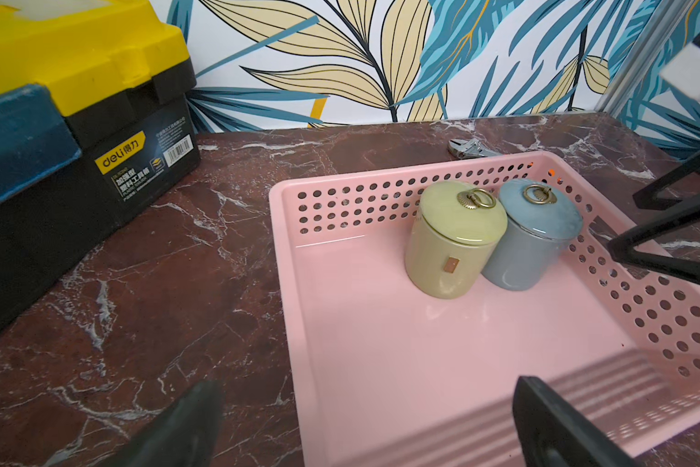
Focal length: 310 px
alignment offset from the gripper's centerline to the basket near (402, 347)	Right: 33 mm; down: 139 mm
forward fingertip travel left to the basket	137 mm
